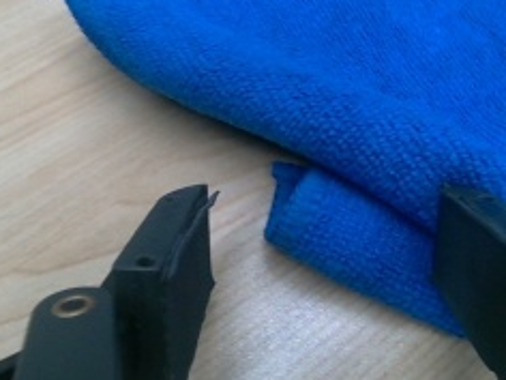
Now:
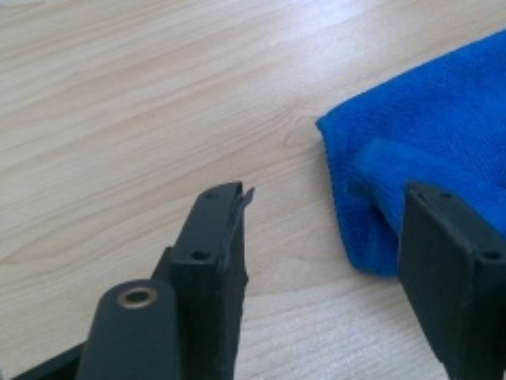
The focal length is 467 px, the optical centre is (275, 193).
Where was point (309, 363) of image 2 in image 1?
hidden
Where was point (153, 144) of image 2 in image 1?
out of view
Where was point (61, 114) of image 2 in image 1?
out of view
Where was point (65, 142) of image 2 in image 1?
out of view
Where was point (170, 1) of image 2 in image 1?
out of view
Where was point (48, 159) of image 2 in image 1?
out of view
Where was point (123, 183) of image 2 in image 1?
out of view
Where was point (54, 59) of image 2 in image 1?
out of view
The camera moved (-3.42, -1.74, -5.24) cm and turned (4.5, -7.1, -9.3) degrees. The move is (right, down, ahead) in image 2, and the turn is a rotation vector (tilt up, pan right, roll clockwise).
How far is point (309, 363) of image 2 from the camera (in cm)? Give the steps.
In image 1: hidden, so can't triangulate
Depth: about 15.8 cm
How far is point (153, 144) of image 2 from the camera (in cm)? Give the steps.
In image 1: out of view, so can't triangulate
Depth: about 21.4 cm
